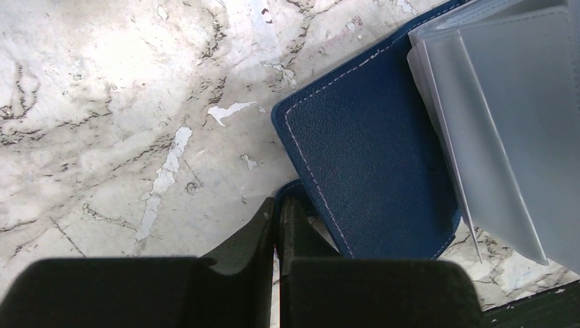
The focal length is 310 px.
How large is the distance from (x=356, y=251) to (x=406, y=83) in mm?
80

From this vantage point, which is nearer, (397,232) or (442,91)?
(442,91)

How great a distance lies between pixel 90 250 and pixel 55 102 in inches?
2.85

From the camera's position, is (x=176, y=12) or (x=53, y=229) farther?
(x=53, y=229)

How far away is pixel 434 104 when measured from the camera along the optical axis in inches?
5.14

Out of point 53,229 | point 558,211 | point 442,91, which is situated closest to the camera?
point 558,211

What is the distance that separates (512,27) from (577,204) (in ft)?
0.201

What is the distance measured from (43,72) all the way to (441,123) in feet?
0.543

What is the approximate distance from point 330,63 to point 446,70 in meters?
0.047

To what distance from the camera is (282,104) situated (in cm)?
12.5

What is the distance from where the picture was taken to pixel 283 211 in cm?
12.2

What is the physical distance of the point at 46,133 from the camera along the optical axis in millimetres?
130

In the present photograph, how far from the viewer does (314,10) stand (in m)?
0.125

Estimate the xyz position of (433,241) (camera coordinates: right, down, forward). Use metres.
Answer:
(0.074, 0.040, 0.155)

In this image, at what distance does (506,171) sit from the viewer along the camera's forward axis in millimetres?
112

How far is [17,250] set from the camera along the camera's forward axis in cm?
14.7

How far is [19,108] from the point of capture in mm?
125

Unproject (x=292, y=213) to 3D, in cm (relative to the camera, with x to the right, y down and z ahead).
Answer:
(0.1, 1.9, 11.6)

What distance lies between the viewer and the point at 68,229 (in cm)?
14.6

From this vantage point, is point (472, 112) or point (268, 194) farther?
point (268, 194)

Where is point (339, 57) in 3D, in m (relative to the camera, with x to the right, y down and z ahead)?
(0.022, -0.046, 0.132)

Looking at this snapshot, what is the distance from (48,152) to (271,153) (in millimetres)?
96

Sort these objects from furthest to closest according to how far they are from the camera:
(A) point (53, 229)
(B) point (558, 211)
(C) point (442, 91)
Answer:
(A) point (53, 229) > (C) point (442, 91) > (B) point (558, 211)
